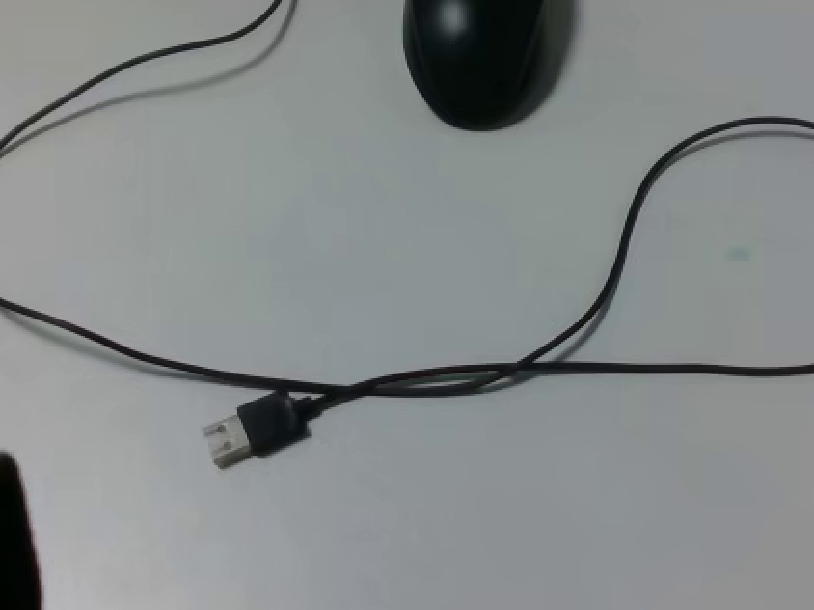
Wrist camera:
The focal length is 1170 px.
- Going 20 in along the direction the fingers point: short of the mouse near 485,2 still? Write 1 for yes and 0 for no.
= 0
